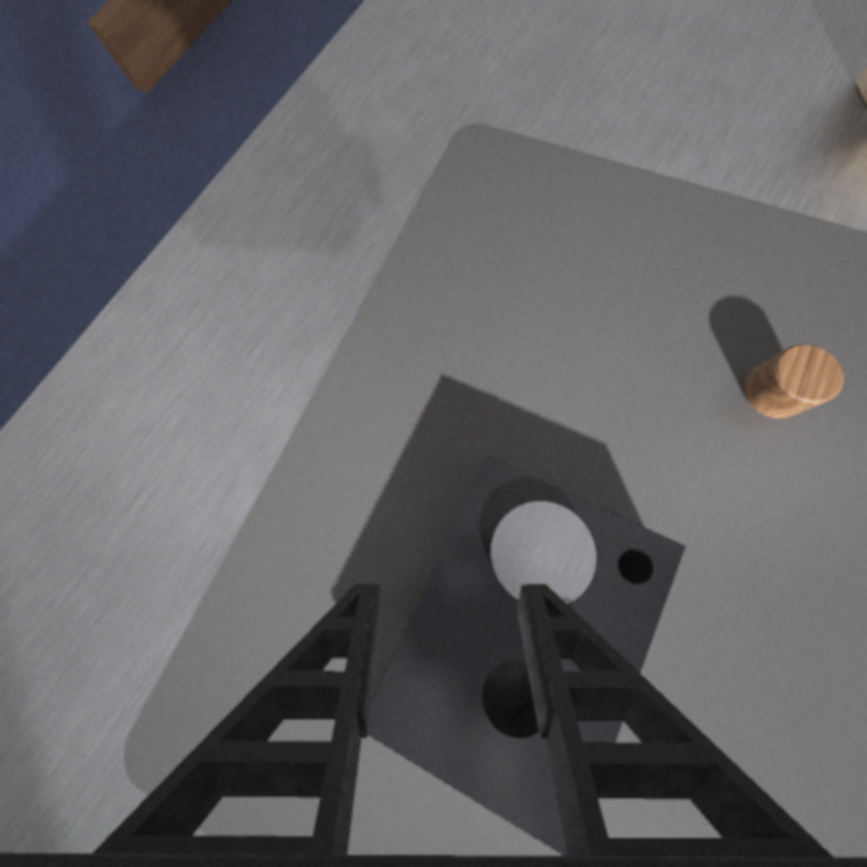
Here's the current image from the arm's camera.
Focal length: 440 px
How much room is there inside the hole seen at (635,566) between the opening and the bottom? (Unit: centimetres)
2.8 cm.

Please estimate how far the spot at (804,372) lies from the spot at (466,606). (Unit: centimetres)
19.0 cm.

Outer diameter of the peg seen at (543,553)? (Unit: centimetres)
4.2 cm.

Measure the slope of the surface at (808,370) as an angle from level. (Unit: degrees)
0 degrees.

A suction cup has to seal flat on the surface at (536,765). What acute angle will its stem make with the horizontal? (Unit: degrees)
90 degrees.

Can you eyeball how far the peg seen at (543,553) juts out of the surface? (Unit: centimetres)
0.7 cm.

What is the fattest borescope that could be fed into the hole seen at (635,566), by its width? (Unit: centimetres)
1.4 cm.

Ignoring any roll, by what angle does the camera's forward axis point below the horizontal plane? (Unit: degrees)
75 degrees.

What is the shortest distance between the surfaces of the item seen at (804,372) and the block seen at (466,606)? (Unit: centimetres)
9.1 cm.

